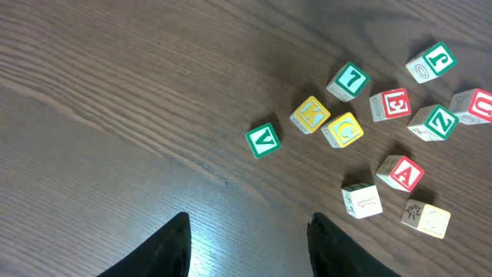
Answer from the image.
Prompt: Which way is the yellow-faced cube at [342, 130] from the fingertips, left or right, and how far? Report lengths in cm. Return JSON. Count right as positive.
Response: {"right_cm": 10.3}

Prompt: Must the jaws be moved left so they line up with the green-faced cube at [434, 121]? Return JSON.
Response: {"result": false}

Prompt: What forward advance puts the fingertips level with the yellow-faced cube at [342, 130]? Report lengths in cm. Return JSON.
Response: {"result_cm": 17.7}

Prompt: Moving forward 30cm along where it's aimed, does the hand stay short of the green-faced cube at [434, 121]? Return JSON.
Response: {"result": false}

